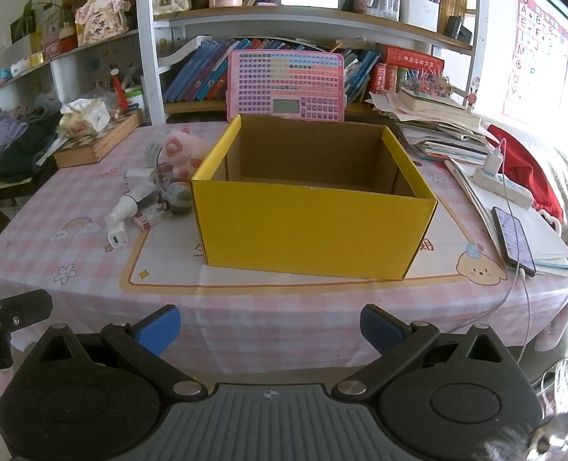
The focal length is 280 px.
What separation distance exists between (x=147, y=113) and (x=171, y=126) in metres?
0.15

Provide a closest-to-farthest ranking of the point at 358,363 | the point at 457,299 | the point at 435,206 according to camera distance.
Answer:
the point at 435,206, the point at 457,299, the point at 358,363

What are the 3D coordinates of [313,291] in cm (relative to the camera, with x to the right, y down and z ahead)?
(3.3, 6.7, 29.9)

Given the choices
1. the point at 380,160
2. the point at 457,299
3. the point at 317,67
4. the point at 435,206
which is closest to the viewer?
the point at 435,206

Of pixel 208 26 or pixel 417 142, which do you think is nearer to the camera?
pixel 417 142

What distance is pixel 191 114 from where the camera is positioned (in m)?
0.75

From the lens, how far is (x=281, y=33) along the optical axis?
2.452 feet

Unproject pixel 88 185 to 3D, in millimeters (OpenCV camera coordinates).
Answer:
(-391, -95, 458)

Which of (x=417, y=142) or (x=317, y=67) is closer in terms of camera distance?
(x=417, y=142)

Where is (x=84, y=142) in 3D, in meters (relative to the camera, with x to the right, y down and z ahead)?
(-0.478, -0.220, 0.524)

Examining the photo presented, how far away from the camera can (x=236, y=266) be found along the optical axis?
1.035 ft

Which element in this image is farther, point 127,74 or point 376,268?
point 127,74

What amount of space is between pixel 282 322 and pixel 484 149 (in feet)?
2.12

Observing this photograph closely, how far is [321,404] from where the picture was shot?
48 mm

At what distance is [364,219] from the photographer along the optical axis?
26.0 cm

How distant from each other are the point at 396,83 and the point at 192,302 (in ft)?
2.88

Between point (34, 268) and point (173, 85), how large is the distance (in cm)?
65.9

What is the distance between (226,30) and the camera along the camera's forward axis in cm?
74.4

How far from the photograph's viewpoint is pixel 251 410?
1.77 inches

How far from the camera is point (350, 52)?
0.71 meters

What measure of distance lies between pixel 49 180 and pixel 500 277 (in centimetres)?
91.7

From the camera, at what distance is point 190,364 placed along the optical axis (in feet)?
1.20

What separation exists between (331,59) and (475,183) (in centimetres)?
48.6
